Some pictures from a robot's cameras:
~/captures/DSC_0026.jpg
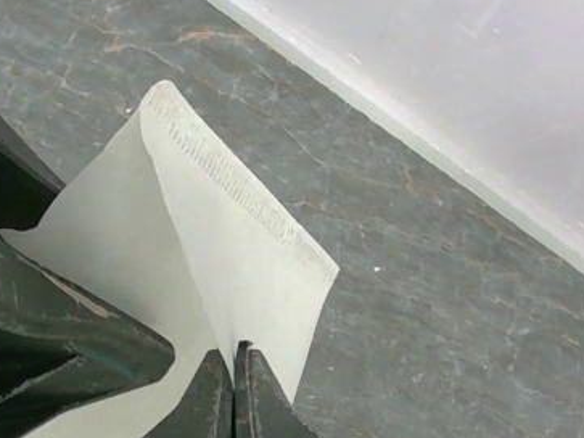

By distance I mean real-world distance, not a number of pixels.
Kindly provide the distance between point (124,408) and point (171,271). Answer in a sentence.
Measured point to point, point (124,408) and point (171,271) are 39 millimetres apart.

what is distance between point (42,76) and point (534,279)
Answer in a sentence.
Taking depth into account, point (42,76) and point (534,279) are 459 millimetres apart.

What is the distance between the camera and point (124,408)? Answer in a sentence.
In camera coordinates, point (124,408) has a depth of 166 millimetres.

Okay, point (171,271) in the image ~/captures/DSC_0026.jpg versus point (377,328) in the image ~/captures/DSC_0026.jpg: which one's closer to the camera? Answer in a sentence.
Comparing point (171,271) in the image ~/captures/DSC_0026.jpg with point (377,328) in the image ~/captures/DSC_0026.jpg, the nearer to the camera is point (171,271) in the image ~/captures/DSC_0026.jpg.

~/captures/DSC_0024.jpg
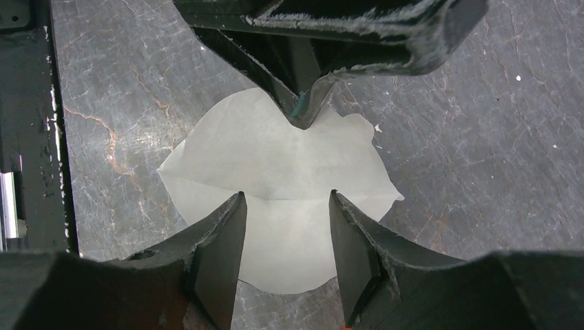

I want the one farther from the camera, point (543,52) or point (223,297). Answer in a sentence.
In terms of distance to the camera, between point (543,52) and point (223,297) the larger belongs to point (543,52).

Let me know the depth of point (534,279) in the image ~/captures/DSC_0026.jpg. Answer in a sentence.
Judging by eye, point (534,279) in the image ~/captures/DSC_0026.jpg is 594 millimetres from the camera.

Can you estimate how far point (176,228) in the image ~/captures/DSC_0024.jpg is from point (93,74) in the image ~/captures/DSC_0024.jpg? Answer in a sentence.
The vector from point (93,74) in the image ~/captures/DSC_0024.jpg to point (176,228) in the image ~/captures/DSC_0024.jpg has a length of 197 millimetres.

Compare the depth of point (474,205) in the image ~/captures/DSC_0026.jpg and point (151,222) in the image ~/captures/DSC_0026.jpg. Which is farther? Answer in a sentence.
Seen from the camera, of point (474,205) in the image ~/captures/DSC_0026.jpg and point (151,222) in the image ~/captures/DSC_0026.jpg the further one is point (474,205) in the image ~/captures/DSC_0026.jpg.

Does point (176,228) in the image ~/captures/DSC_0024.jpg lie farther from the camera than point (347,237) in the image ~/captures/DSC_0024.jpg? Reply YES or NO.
YES.

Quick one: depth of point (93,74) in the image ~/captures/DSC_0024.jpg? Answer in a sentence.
Point (93,74) in the image ~/captures/DSC_0024.jpg is at a depth of 333 millimetres.

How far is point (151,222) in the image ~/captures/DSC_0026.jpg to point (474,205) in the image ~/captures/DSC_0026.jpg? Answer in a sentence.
Measured point to point, point (151,222) in the image ~/captures/DSC_0026.jpg and point (474,205) in the image ~/captures/DSC_0026.jpg are 508 millimetres apart.

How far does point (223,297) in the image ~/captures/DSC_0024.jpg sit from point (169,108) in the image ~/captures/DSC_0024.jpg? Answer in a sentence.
The distance from point (169,108) in the image ~/captures/DSC_0024.jpg to point (223,297) in the image ~/captures/DSC_0024.jpg is 286 millimetres.

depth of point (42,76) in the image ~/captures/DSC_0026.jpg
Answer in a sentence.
Judging by eye, point (42,76) in the image ~/captures/DSC_0026.jpg is 613 millimetres from the camera.

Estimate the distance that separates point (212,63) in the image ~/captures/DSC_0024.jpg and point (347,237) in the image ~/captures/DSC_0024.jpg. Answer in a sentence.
Point (212,63) in the image ~/captures/DSC_0024.jpg and point (347,237) in the image ~/captures/DSC_0024.jpg sit about 303 millimetres from each other.

